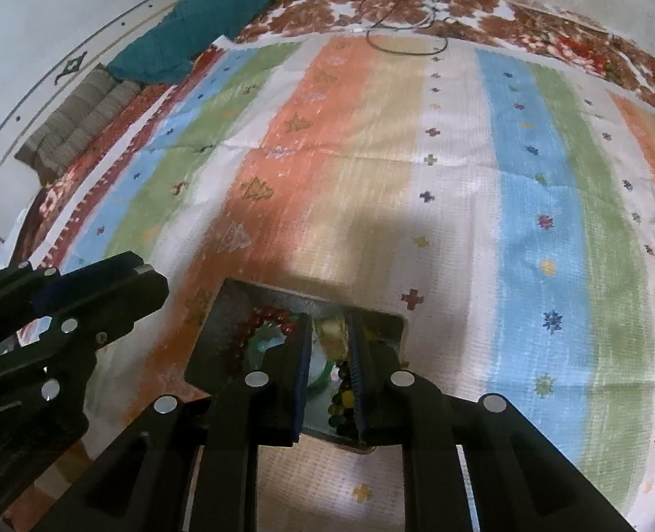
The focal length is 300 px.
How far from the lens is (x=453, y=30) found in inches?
19.39

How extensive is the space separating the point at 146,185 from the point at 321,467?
17.51 inches

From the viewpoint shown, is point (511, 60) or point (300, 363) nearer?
point (300, 363)

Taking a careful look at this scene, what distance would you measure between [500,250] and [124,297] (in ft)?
0.965

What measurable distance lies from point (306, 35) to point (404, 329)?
27.97 inches

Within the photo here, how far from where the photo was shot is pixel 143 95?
0.589m

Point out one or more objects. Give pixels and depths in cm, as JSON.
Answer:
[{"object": "beads", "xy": [343, 403], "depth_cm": 21.5}, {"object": "tray", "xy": [219, 323], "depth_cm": 21.7}]

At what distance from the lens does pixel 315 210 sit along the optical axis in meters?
0.314

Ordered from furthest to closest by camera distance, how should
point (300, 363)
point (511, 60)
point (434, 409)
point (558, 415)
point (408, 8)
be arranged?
point (408, 8) > point (511, 60) > point (558, 415) > point (300, 363) > point (434, 409)

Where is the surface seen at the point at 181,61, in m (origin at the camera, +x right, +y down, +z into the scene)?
(-0.384, -0.522, 0.569)

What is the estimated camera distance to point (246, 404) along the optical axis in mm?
69

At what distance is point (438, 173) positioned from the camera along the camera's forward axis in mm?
309

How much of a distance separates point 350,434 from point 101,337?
0.189 meters

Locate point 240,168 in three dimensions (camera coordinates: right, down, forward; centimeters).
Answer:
(-11.3, -12.6, 36.1)

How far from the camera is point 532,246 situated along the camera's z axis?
25.0cm

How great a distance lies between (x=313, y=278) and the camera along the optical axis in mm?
279

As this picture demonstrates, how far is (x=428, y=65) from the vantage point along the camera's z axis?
1.385 ft

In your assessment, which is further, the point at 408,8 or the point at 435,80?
the point at 408,8
